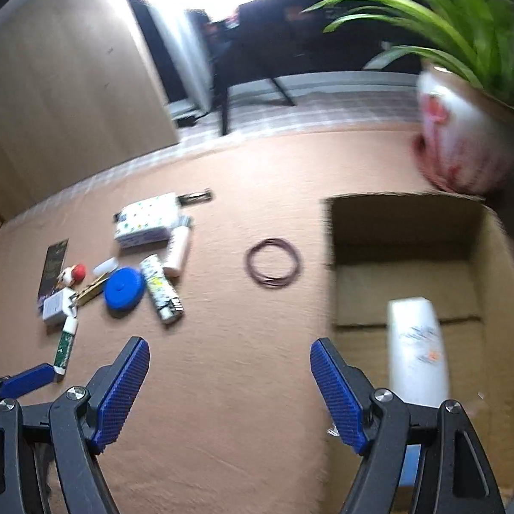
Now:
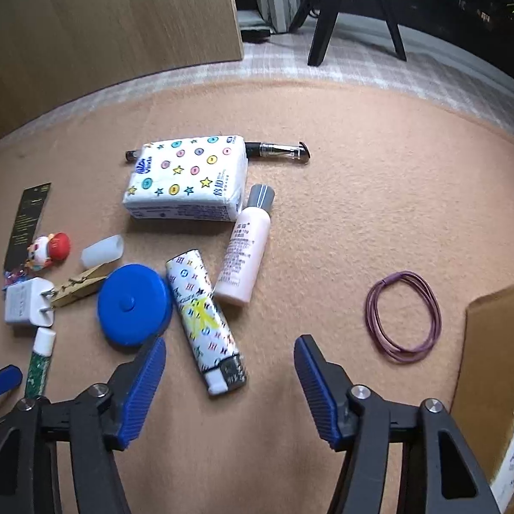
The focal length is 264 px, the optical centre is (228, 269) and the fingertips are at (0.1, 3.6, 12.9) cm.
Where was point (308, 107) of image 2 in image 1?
[216, 165]
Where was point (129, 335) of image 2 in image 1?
[121, 302]
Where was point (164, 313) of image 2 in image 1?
[139, 287]
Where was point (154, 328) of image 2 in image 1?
[134, 295]
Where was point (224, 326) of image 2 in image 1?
[168, 285]
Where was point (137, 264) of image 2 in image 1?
[125, 267]
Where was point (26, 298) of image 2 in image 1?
[59, 300]
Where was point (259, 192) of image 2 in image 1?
[183, 218]
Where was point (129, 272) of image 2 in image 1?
[120, 272]
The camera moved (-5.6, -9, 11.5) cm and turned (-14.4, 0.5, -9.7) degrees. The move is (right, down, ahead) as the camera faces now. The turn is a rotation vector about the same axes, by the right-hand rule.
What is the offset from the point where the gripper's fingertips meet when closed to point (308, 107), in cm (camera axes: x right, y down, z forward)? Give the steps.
Same point in image 1: (216, 165)
Lens distortion: too large to triangulate
Depth by eye ≈ 18.6 cm
Right of the camera ≈ 6.8 cm
Down from the camera ≈ -13.8 cm
From the fingertips = (right, down, depth) − fingertips = (6.8, -13.8, 18.6) − (0.1, 3.6, 12.9) = (6.7, -17.4, 5.7) cm
If I closed now, would that point be between the fingertips? no
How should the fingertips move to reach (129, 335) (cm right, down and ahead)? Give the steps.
Same point in image 1: (121, 302)
Lens distortion: small
With the camera's turn undone = (121, 302) rotated by (14.4, -0.5, 9.7) degrees = (119, 217)
Disparity in y = 217 − 335 = -118 px
Pixels from centre = 217 − 269 = -52 px
Depth = (focal length × move down − pixels from centre × move ahead) / disparity = (264 × (-9) − (-52) × 11.5) / (-118) = (-2376 − (-598)) / (-118) = -1778 / (-118) = 15.1 cm
Right of the camera ≈ -6.1 cm
Down from the camera ≈ 4.1 cm
From the fingertips = (right, down, depth) − fingertips = (-6.1, 4.1, 15.1) − (0.1, 3.6, 12.9) = (-6.2, 0.5, 2.2) cm
If I closed now, would that point be between the fingertips? no
